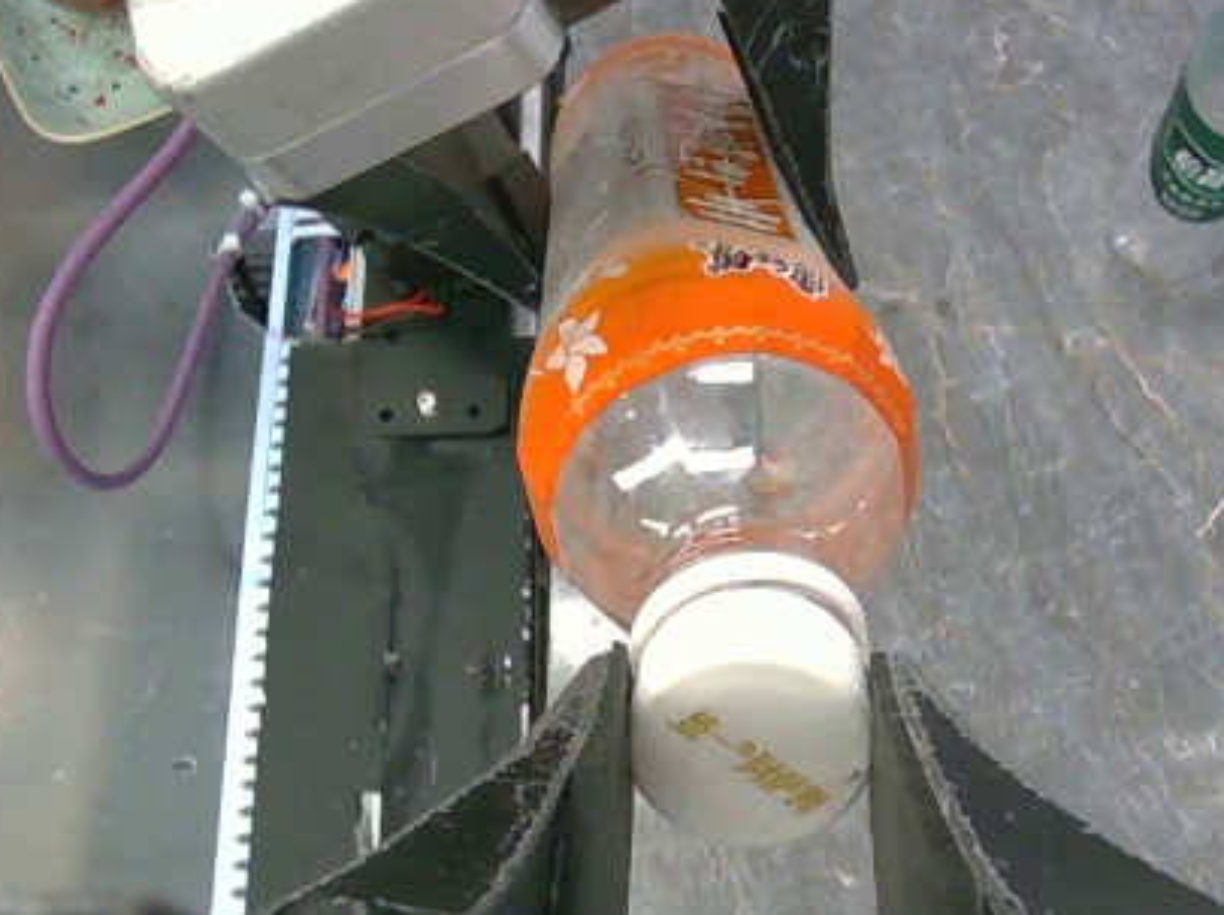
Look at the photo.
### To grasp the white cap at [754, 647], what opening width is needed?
27 mm

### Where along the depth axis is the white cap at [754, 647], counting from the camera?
132 mm

